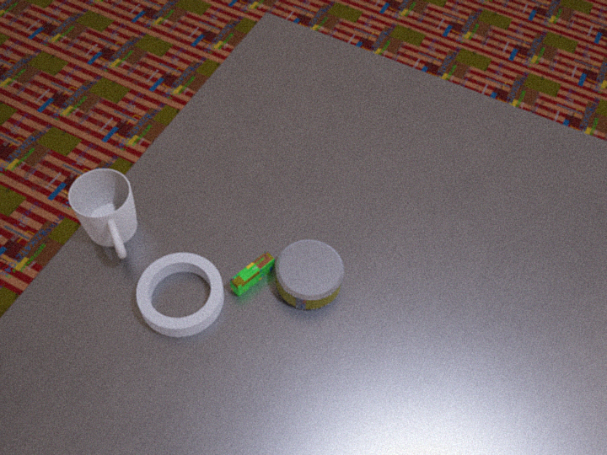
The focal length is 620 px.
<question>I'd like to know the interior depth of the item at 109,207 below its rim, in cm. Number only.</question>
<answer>7</answer>
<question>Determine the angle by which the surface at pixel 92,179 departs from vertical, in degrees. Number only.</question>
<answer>2</answer>
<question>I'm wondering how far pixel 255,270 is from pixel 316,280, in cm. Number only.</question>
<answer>8</answer>
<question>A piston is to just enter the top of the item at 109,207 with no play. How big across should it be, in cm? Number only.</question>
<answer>7</answer>
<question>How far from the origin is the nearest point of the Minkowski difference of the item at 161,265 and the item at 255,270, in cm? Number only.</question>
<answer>1</answer>
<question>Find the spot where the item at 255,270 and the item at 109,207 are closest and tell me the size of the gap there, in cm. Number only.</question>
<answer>13</answer>
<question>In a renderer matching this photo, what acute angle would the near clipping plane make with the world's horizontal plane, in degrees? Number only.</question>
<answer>33</answer>
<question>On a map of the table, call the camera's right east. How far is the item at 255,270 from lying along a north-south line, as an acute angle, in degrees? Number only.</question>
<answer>42</answer>
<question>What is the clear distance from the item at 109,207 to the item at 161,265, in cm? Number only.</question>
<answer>3</answer>
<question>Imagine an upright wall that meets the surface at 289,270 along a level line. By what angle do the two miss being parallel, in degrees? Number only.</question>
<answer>90</answer>
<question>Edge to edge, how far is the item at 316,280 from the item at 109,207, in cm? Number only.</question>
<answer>18</answer>
